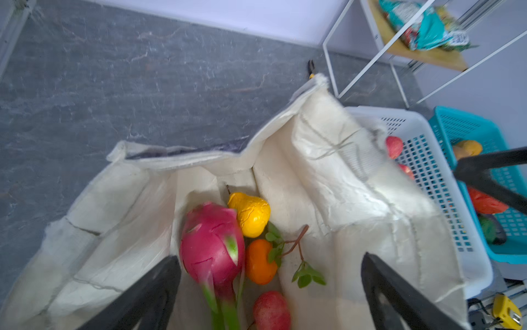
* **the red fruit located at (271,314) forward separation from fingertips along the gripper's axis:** 0.086 metres.
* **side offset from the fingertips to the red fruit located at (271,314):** Right 0.009 metres.
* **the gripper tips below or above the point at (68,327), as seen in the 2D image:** Above.
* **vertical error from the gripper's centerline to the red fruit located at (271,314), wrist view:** Down 0.216 metres.
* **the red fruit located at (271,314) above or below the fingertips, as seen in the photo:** Below.
